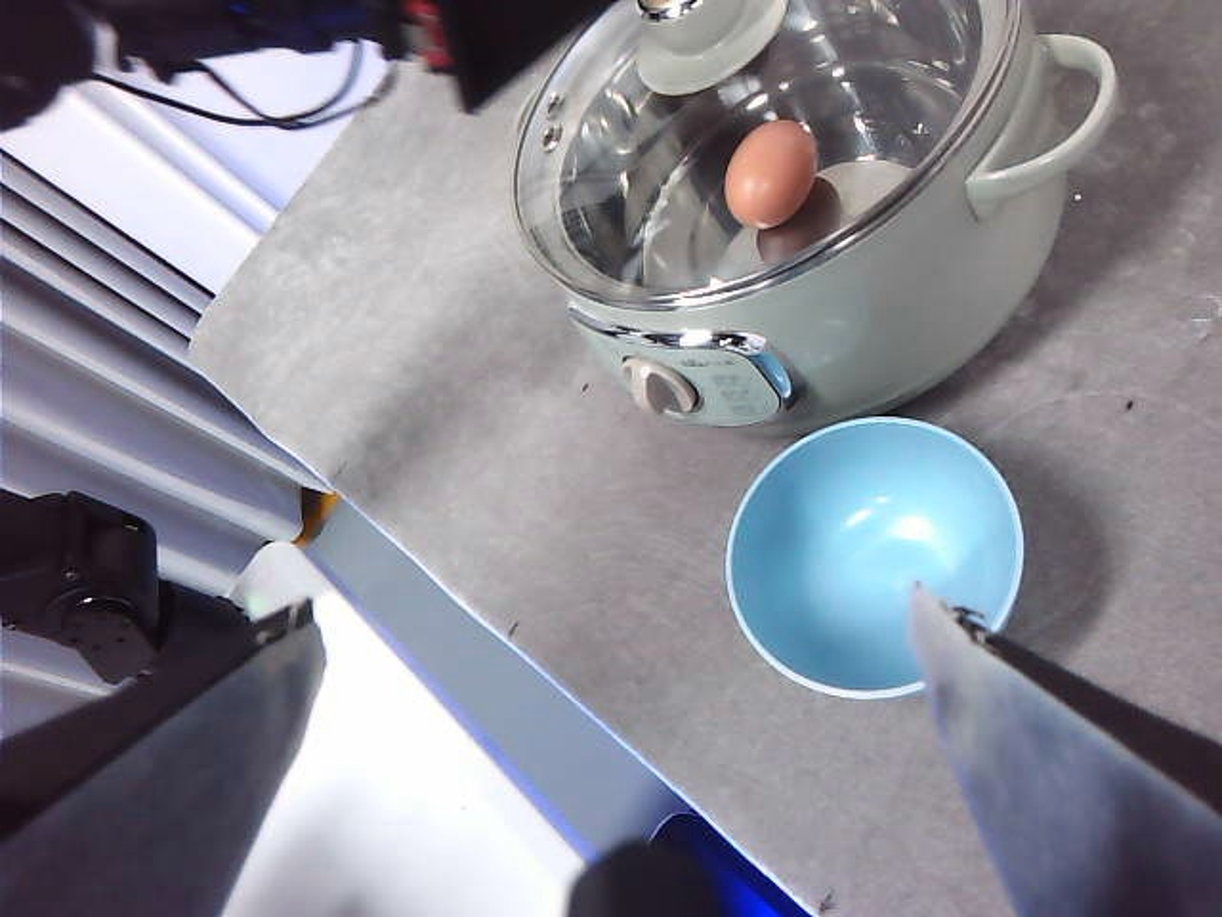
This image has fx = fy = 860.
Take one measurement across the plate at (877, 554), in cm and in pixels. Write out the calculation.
True span ≈ 12.0 cm
Edges: (751, 644), (992, 466)
Span in pixels = √((992 − 751)² + (644 − 466)²) = 300 px
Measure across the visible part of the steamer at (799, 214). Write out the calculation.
True span ≈ 25.4 cm
Edges: (514, 214), (1062, 214)
Span in pixels = 1062 − 514 = 548 px
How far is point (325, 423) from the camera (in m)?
0.669
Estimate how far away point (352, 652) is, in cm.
55.2
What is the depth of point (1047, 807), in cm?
10.1
